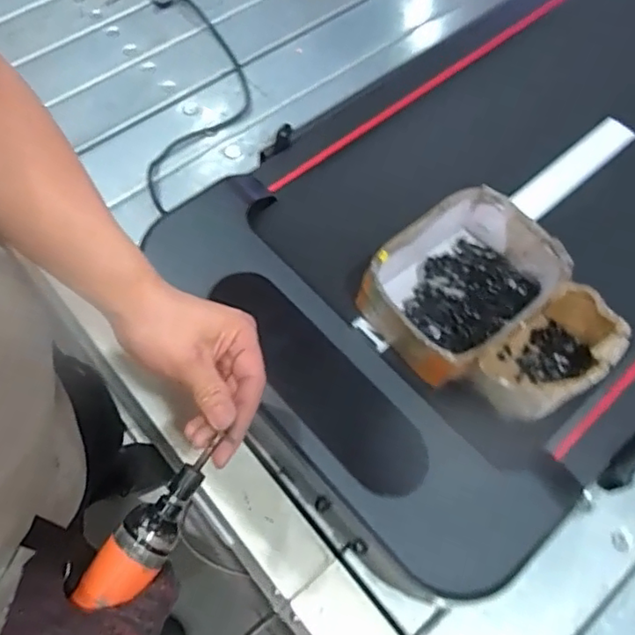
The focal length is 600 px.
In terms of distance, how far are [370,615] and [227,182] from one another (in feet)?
1.576

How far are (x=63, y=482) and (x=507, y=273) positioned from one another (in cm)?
49.8

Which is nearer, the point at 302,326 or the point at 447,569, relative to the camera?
the point at 447,569

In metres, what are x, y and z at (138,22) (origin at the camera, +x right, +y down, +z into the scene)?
(-0.287, -0.474, 0.956)

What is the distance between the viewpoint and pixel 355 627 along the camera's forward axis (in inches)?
23.11

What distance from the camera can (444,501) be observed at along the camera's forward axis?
536 mm

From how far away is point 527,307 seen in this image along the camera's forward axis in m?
0.654

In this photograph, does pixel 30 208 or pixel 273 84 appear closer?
pixel 30 208

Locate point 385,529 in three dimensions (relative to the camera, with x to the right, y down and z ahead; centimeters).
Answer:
(5.8, 18.0, 51.8)

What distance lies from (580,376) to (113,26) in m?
0.855

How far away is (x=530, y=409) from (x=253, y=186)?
15.12 inches

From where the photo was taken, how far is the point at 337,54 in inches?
38.63

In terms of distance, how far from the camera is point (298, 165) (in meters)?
0.748

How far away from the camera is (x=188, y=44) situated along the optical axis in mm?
937

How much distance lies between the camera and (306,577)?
0.601m

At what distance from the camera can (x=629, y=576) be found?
626 mm

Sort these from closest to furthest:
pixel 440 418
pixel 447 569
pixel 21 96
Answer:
pixel 21 96, pixel 447 569, pixel 440 418

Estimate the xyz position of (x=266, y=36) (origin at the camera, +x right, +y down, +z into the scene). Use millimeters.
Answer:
(-83, -459, 982)

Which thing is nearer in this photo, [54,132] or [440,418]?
[54,132]

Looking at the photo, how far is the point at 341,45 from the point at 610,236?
60.1cm

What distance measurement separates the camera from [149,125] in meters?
0.859

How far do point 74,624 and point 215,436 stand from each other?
5.61 inches

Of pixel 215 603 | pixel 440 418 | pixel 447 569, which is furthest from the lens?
pixel 215 603
